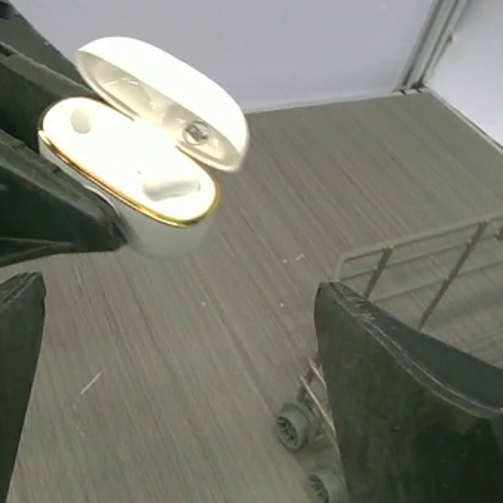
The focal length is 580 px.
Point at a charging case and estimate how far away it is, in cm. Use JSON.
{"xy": [144, 147], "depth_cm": 15.5}
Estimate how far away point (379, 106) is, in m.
0.80
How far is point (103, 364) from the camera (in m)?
0.46
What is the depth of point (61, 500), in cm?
38.4
